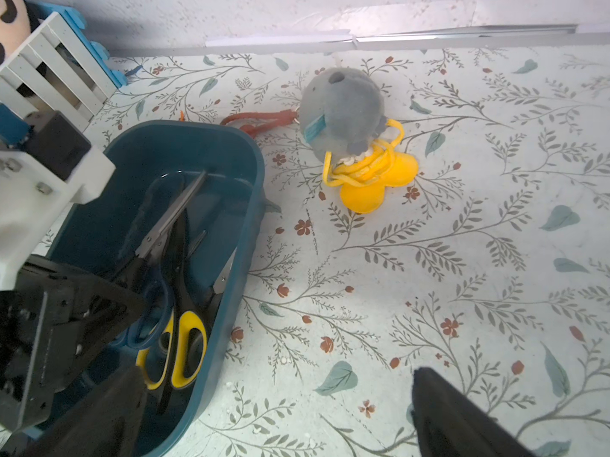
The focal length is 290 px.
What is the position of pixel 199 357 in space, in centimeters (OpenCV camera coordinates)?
(-9.1, 10.3, 23.8)

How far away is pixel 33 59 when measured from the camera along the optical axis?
0.288m

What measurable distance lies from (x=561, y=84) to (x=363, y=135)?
0.225 metres

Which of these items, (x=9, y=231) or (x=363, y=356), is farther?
(x=363, y=356)

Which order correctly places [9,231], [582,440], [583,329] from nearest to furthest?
[9,231]
[582,440]
[583,329]

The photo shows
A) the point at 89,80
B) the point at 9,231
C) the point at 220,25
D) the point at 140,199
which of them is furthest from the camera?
the point at 220,25

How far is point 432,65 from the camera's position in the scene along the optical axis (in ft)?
1.140

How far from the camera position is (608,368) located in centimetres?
22.6

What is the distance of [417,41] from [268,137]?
226mm

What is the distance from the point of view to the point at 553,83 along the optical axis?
0.322 metres

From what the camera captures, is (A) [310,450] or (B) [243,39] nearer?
(A) [310,450]

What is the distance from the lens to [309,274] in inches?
10.46

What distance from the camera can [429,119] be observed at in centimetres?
31.9

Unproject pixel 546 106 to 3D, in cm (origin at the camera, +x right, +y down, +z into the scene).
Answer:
(23.9, -11.4, 31.2)

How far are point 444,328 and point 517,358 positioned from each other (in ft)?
0.164

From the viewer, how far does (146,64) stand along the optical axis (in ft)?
1.312

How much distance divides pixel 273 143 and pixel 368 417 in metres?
0.260

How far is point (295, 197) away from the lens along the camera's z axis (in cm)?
29.7

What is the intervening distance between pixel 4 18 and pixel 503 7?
57.5 centimetres

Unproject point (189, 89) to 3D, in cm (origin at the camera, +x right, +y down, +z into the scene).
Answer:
(-15.8, -17.6, 37.0)

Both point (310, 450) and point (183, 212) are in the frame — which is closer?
point (310, 450)

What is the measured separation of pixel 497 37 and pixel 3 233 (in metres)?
0.502

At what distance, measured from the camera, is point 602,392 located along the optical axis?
8.72 inches
